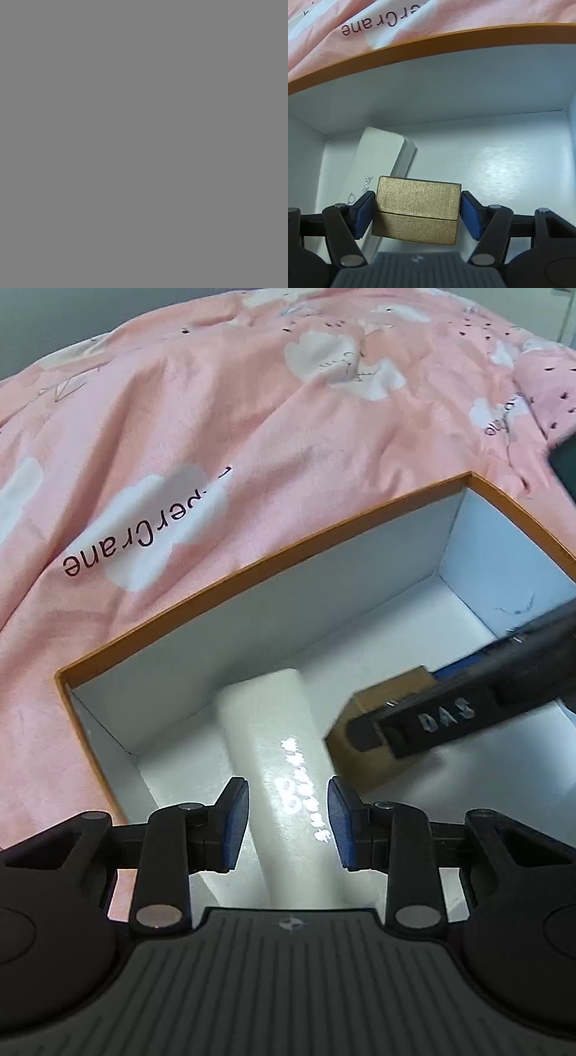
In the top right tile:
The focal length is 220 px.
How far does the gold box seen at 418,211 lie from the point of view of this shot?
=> 12.5 centimetres
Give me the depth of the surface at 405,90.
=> 17.3 centimetres
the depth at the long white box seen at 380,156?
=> 19.9 centimetres
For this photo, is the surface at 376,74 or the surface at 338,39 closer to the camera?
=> The surface at 376,74
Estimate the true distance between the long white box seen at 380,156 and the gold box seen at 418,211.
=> 8.8 centimetres
